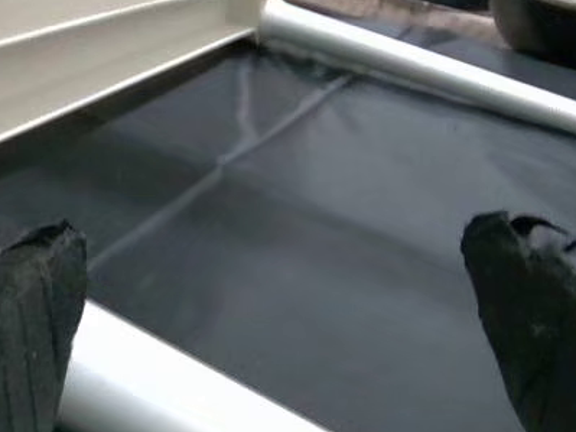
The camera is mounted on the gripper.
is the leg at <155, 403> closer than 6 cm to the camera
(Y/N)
N
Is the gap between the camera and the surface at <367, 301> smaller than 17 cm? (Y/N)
N
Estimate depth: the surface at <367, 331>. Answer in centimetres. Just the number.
22.7
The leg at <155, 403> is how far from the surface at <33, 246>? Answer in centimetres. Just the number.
6.4
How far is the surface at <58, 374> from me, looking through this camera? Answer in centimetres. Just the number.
8.5
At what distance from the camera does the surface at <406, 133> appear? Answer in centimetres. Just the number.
40.5
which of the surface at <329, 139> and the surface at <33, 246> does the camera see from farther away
surface at <329, 139>
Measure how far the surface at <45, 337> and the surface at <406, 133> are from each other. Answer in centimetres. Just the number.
35.2
